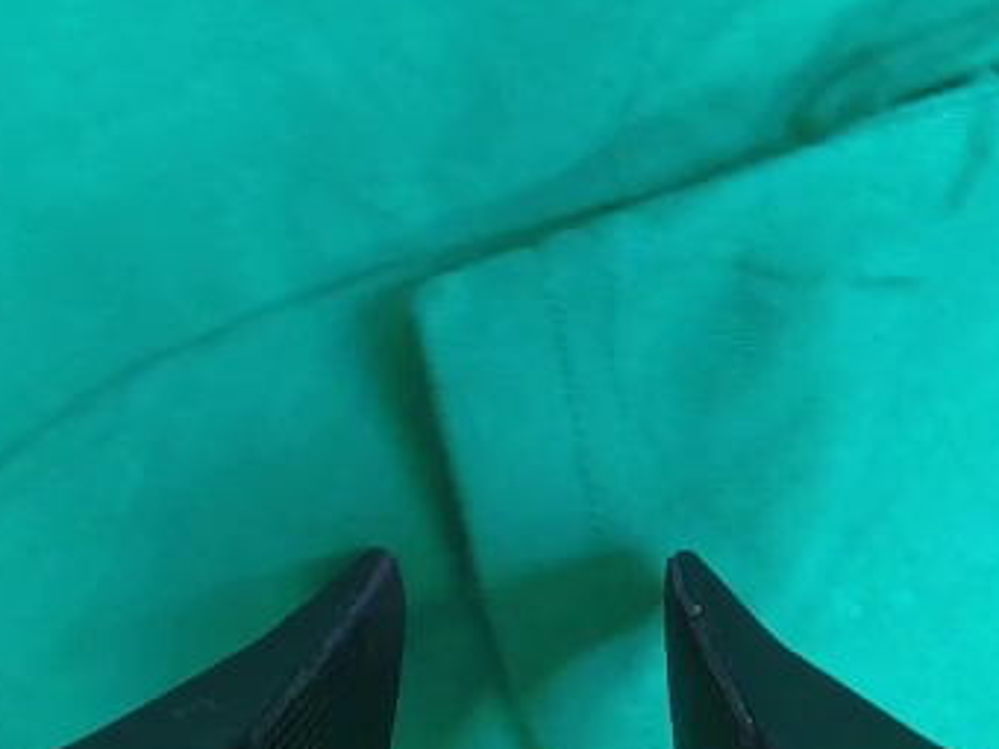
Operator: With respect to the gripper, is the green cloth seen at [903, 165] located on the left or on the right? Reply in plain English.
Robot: Easy: right.
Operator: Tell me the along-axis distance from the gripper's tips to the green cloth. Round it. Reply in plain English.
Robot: I'd say 5 centimetres.
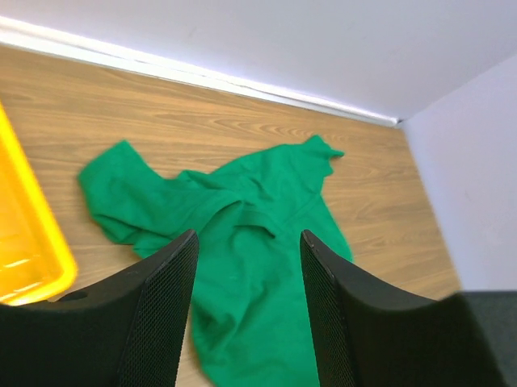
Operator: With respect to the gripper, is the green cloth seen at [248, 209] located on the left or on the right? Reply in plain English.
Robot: Easy: left.
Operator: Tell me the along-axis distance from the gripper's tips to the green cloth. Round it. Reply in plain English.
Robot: I'd say 21 centimetres.
